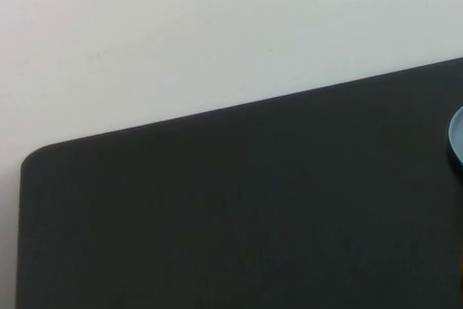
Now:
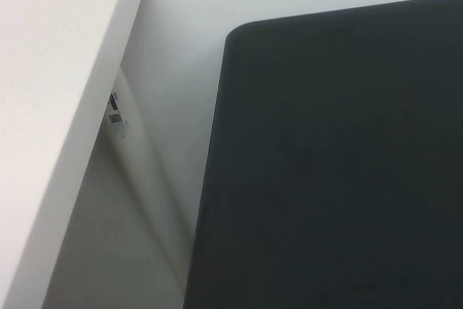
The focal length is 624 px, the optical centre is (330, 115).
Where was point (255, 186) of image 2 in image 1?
out of view
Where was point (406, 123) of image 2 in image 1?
[225, 238]
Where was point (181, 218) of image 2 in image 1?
out of view
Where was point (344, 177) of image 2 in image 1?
[170, 307]
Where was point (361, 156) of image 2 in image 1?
[185, 280]
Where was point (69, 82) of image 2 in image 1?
out of view
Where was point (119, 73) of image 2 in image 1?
out of view
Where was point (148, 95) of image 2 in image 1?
out of view
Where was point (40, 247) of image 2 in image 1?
out of view
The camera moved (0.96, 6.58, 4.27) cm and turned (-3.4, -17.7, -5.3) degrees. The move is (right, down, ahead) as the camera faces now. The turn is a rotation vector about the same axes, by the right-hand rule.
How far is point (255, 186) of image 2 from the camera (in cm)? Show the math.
Match in image 1: out of view, so can't triangulate
Depth ≈ 46.1 cm
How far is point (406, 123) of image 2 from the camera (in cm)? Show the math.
Match in image 1: (225, 238)
Lens distortion: small
With the camera's turn undone = (225, 238) rotated by (3.4, 17.7, 5.3) degrees = (410, 198)
Parallax in y = 198 − 123 = 75 px
Pixels from centre = 198 − 115 = 83 px
Depth = (focal length × move down − pixels from centre × move ahead) ÷ parallax = (624 × 6.58 − 83 × 4.27) ÷ 75 = (4105.92 − 354.41) ÷ 75 = 3751.51 ÷ 75 = 50.0 cm
